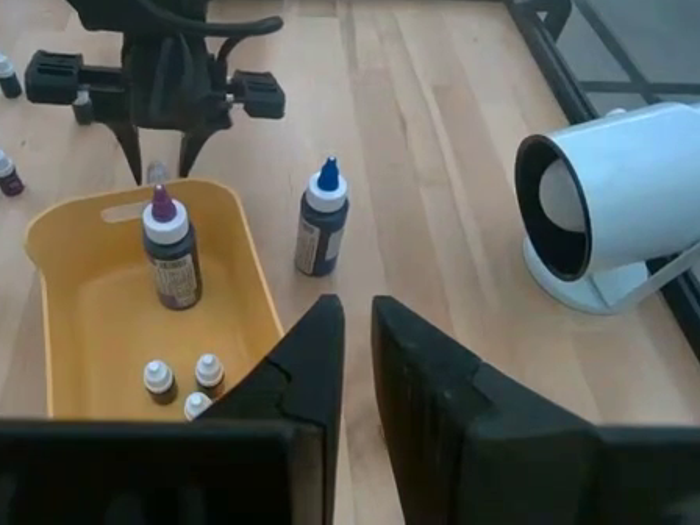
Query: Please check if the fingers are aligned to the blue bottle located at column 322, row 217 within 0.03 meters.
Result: no
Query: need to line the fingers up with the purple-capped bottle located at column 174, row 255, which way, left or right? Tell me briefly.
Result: From what I can see, left.
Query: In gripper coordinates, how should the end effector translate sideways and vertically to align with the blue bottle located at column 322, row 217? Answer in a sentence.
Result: Move the gripper 0.004 meters right and 0.055 meters down.
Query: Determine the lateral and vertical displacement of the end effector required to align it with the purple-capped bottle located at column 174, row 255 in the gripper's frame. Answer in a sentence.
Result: Go 0.094 meters left and 0.070 meters down.
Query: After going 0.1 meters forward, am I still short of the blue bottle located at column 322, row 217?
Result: yes
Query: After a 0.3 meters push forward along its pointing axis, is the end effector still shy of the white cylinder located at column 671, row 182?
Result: no
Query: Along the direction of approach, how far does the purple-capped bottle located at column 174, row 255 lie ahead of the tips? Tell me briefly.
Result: Still 0.214 meters.
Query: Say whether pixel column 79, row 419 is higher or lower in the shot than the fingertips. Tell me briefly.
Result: Pixel column 79, row 419 is lower in the shot.
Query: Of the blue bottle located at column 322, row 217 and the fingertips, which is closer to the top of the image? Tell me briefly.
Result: The blue bottle located at column 322, row 217 is closer to the top edge than the fingertips.
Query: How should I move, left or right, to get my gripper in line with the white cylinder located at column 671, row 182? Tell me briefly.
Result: Easy: right.
